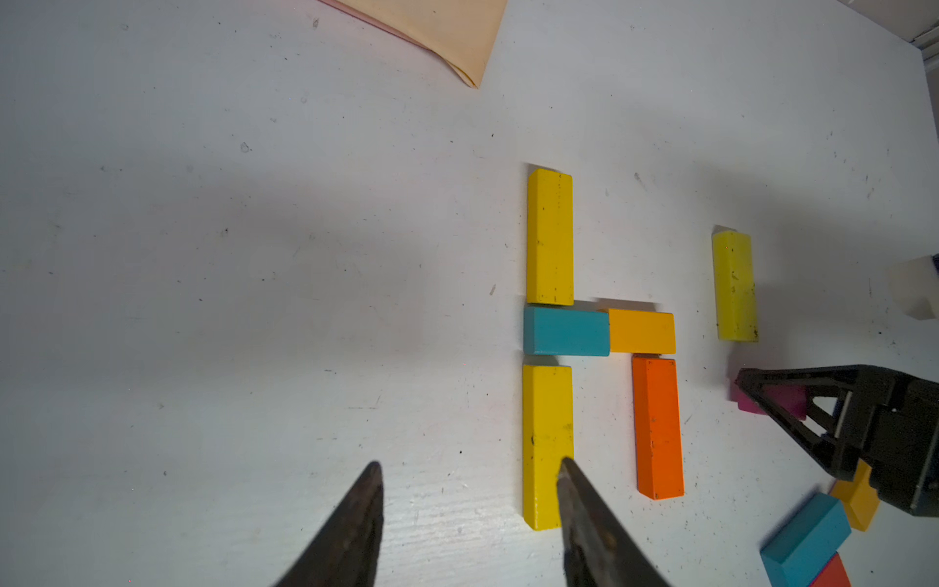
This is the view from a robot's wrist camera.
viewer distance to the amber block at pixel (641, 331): 0.242 metres
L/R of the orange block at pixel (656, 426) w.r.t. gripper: Right
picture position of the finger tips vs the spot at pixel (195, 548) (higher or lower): Higher
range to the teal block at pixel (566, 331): 0.221 metres
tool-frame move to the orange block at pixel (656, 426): Right by 0.135 metres, down by 0.101 metres and forward by 0.105 metres
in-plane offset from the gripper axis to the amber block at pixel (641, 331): Right by 0.129 metres and down by 0.048 metres
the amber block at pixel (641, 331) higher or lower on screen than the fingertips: Higher
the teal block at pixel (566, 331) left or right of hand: Right
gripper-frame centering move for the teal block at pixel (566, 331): Right by 0.066 metres and down by 0.036 metres
